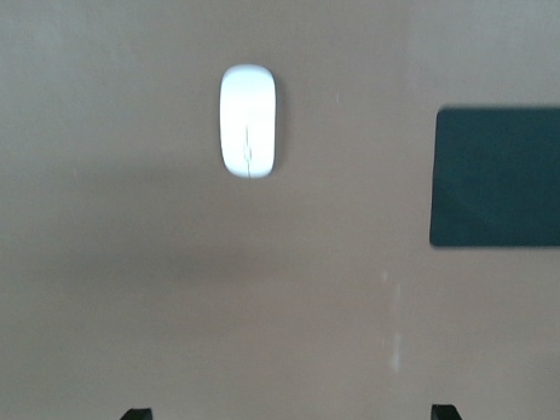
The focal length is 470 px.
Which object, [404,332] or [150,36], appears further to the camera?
[404,332]

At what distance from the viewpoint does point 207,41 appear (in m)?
0.51

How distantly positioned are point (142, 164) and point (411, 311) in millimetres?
364

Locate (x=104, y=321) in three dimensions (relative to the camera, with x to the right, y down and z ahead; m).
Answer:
(-0.221, 0.142, 0.607)

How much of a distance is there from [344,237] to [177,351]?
0.864ft

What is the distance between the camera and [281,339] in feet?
1.94

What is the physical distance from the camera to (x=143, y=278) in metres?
0.59

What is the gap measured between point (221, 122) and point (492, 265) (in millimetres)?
354

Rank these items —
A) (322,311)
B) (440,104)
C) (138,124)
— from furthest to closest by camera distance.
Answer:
(322,311) > (138,124) > (440,104)

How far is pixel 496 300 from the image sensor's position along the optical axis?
547mm

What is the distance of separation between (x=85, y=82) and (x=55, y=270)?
230mm

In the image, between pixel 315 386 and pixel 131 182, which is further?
pixel 315 386

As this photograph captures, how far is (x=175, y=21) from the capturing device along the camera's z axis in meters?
0.51

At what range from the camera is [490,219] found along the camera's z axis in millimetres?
522

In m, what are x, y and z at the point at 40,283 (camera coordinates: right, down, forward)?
(-0.295, 0.092, 0.602)

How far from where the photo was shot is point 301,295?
0.57 metres

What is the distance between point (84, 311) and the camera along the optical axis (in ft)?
1.99
